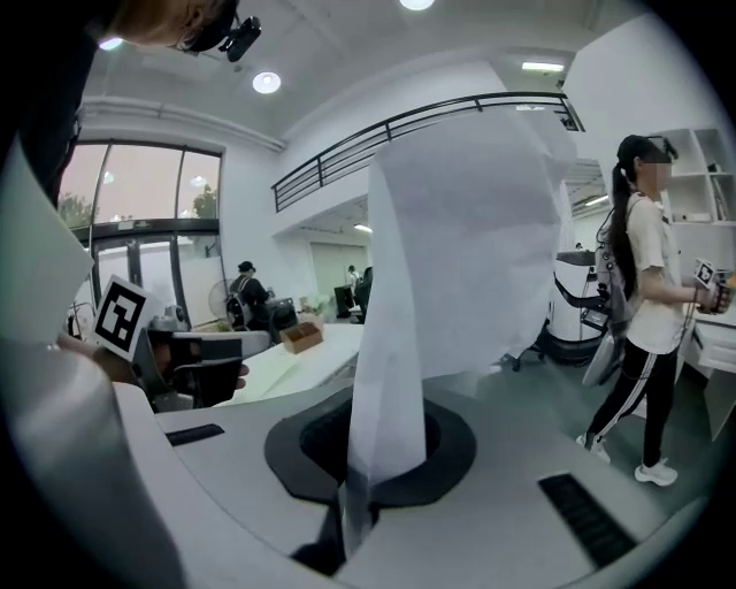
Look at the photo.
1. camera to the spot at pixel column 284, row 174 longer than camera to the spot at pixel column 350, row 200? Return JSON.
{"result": true}
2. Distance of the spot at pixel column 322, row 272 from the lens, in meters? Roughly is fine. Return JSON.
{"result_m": 5.5}
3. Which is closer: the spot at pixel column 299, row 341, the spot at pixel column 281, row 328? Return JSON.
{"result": "spot at pixel column 299, row 341"}
